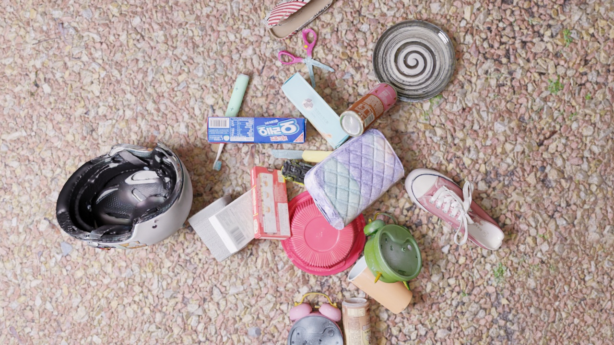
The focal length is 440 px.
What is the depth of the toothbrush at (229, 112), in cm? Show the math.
Opposite edges: (244, 74), (213, 169)
True span across the line of sight ~ 22.2 cm
Span in the image = sqrt((244 - 213)**2 + (169 - 74)**2) = 100 px
Distance from the camera = focal length * true span / span in the image = 440 * 22.2 / 100 = 97.7 cm
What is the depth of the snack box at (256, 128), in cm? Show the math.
Opposite edges: (207, 130), (305, 130)
True span across the line of sight ~ 21.1 cm
Span in the image = 305 - 207 = 98 px
Distance from the camera = focal length * true span / span in the image = 440 * 21.1 / 98 = 94.7 cm
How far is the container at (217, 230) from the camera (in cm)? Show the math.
Opposite edges: (193, 228), (250, 191)
True span across the line of sight ~ 14.7 cm
Span in the image = sqrt((250 - 193)**2 + (228 - 191)**2) = 68 px
Distance from the camera = focal length * true span / span in the image = 440 * 14.7 / 68 = 95.1 cm
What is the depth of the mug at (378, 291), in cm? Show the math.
Opposite edges: (353, 265), (407, 304)
True span across the line of sight ~ 14.1 cm
Span in the image = sqrt((407 - 353)**2 + (304 - 265)**2) = 67 px
Distance from the camera = focal length * true span / span in the image = 440 * 14.1 / 67 = 92.6 cm
